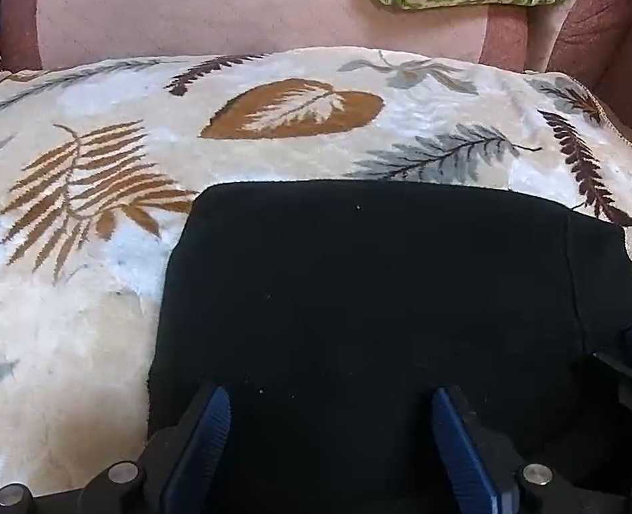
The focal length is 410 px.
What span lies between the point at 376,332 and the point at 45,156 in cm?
25.8

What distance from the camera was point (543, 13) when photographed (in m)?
0.495

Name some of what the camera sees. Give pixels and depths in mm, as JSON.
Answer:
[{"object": "leaf-patterned blanket", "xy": [16, 262], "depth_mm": 173}, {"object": "black pants", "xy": [372, 329], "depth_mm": 131}]

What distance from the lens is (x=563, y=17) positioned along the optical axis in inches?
18.98

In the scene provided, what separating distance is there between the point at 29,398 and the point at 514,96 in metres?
0.504

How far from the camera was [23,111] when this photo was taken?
0.297 metres

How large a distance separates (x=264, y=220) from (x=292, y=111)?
0.625 ft

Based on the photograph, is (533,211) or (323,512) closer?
(323,512)

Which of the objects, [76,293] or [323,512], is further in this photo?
[76,293]

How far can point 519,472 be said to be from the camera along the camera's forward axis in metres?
0.068

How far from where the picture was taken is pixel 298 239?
15.0 centimetres

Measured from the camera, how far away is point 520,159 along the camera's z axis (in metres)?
0.286

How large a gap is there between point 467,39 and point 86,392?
0.591 metres

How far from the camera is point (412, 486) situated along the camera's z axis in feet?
0.343

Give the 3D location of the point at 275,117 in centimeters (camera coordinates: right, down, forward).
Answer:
(-3.1, -10.7, 30.5)

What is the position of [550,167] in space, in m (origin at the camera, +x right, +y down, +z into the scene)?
(0.189, -0.076, 0.293)

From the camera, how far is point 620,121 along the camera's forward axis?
1.540 feet

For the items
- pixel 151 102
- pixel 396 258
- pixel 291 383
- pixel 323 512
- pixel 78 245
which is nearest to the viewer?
pixel 323 512
